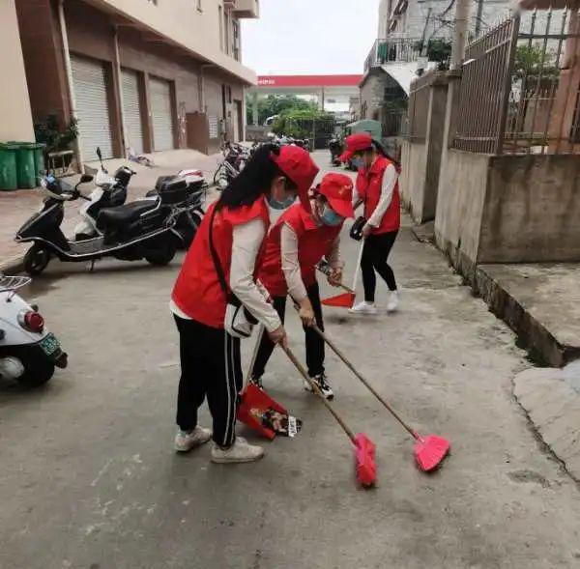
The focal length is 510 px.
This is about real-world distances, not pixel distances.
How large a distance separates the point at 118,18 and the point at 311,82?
118ft

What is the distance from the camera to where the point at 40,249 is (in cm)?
581

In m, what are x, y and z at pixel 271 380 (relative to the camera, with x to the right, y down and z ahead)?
(-0.13, 0.64, 3.41)

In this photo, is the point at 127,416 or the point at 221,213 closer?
the point at 221,213

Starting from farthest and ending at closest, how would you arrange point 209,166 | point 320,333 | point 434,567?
1. point 209,166
2. point 320,333
3. point 434,567

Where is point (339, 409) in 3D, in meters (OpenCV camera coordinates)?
(0.30, 0.75, 3.07)

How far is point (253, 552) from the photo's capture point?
6.58 ft

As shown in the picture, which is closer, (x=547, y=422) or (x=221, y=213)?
(x=221, y=213)

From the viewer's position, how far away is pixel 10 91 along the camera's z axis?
9492 millimetres

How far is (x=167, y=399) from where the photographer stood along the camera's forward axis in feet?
10.4

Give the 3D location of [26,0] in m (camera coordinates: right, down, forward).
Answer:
(-5.35, -5.77, 10.44)

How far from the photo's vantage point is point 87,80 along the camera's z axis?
1295cm

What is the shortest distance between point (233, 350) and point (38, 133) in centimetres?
1048

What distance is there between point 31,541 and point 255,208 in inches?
63.1

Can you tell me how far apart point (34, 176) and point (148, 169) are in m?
5.65

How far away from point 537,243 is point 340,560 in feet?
13.1

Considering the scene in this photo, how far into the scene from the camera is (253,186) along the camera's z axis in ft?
6.72

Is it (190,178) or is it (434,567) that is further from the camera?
(190,178)

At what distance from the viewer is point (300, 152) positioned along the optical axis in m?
2.05

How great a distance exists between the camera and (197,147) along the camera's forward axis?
21.2 m

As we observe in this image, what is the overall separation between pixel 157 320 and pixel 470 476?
2.93m

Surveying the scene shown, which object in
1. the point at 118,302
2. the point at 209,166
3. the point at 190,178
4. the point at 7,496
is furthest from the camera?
the point at 209,166

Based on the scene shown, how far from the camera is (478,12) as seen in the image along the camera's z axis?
22.7 meters
